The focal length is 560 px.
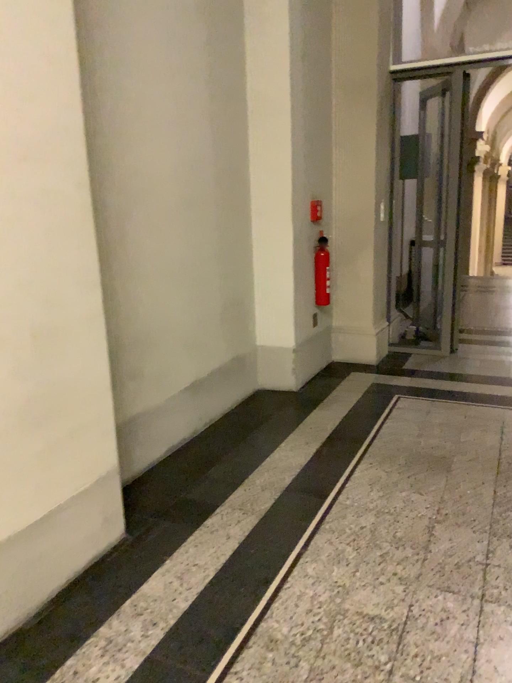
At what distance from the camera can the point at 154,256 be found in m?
2.70

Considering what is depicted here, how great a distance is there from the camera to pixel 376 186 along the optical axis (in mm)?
4254

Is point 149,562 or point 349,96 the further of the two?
point 349,96

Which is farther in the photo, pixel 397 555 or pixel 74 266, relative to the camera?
pixel 397 555

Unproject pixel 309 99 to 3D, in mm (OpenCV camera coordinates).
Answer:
(354, -1528, 3662)

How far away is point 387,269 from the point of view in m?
4.60

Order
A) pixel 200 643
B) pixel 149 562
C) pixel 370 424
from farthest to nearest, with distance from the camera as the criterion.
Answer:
pixel 370 424 > pixel 149 562 > pixel 200 643

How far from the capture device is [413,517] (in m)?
2.25

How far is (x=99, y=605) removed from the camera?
1.80 m

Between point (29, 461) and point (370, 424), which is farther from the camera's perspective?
point (370, 424)

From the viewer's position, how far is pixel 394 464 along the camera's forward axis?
107 inches

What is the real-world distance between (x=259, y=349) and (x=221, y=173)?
1190 mm

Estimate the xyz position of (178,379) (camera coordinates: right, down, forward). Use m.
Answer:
(-0.40, 0.24, 2.97)

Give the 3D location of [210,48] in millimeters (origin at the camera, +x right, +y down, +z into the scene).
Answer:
(-239, -1543, 3043)

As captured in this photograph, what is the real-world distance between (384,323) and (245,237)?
4.77 feet

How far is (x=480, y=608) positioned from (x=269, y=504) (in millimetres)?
916

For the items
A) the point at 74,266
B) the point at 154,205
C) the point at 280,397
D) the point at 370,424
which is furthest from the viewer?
the point at 280,397

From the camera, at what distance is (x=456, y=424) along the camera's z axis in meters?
3.15

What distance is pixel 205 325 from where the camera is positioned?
3223 mm

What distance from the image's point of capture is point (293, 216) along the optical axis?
3.61 metres

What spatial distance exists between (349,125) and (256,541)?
3.15 meters

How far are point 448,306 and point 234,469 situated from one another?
8.83ft

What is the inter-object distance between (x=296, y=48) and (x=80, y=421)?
106 inches
